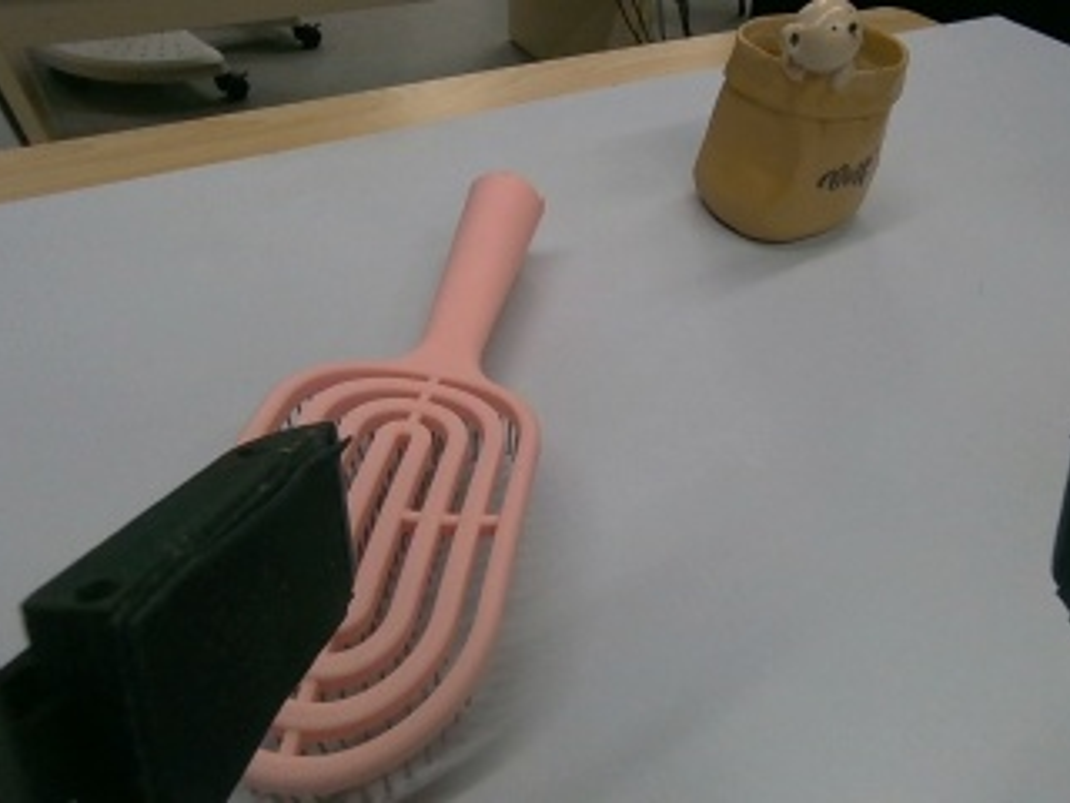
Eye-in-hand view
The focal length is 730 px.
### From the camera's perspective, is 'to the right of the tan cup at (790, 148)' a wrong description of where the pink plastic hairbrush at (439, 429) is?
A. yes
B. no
A.

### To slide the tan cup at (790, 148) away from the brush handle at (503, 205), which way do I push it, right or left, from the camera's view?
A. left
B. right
B.

